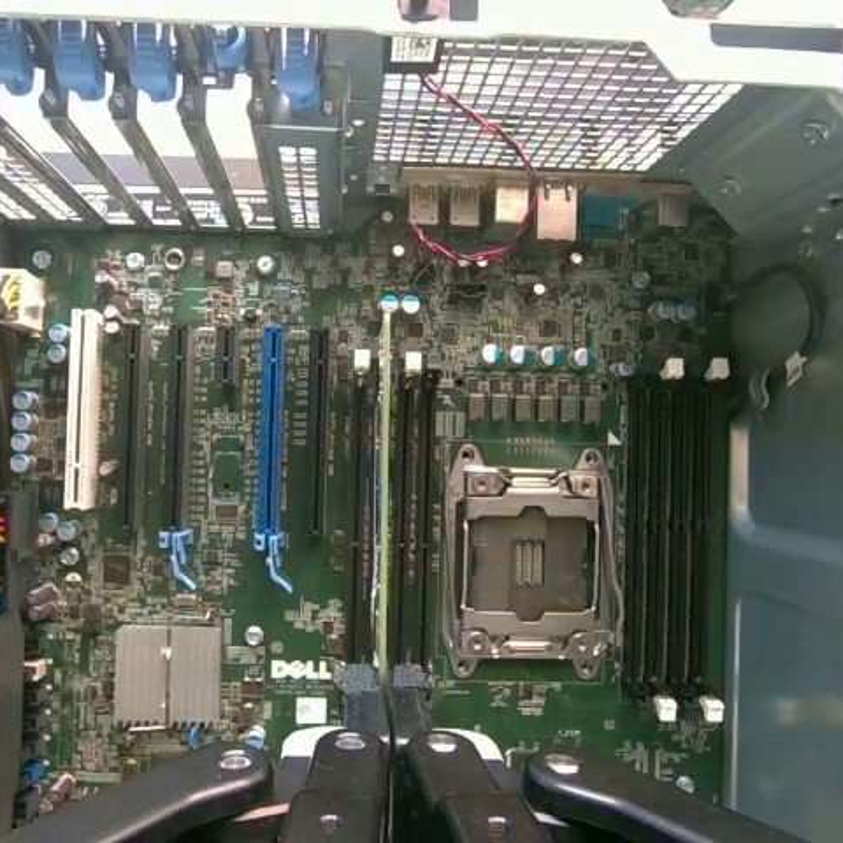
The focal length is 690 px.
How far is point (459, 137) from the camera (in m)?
0.25
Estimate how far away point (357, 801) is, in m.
0.08
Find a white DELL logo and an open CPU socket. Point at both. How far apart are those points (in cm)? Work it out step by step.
White DELL logo: pixel (294, 671), depth ~ 30.5 cm
Open CPU socket: pixel (527, 561), depth ~ 30.6 cm
Gap across the image ~ 11.4 cm
Depth gap = 30.6 - 30.5 = 0.1 cm
Distance = sqrt(gap across the image**2 + depth gap**2) = sqrt(11.4**2 + 0.1**2) = 11.4 cm
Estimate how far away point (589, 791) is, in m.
0.08
